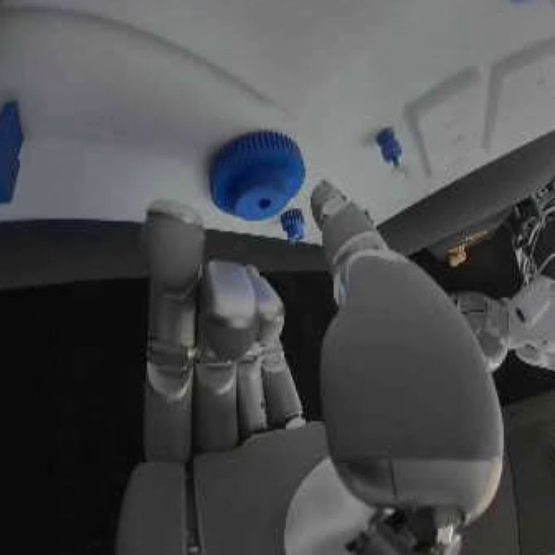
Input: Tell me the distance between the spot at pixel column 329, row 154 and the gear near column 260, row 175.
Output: about 5.6 cm
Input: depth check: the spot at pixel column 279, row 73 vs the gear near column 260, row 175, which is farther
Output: the gear near column 260, row 175
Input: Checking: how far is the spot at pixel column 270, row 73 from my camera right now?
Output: about 8.0 cm
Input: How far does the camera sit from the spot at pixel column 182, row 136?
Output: about 10.1 cm
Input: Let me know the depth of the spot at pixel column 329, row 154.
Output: about 14.3 cm
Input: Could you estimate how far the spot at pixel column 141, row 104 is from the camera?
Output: about 7.7 cm
